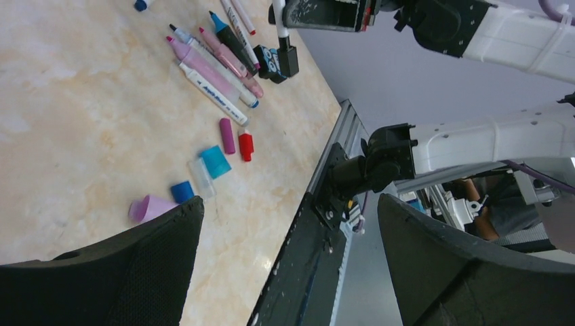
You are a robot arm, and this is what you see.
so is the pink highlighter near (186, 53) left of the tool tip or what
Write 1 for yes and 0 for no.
1

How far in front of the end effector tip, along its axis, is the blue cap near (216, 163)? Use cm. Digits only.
11.4

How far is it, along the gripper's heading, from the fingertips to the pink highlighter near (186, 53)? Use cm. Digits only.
21.7

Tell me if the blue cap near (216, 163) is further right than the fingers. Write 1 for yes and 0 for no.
0

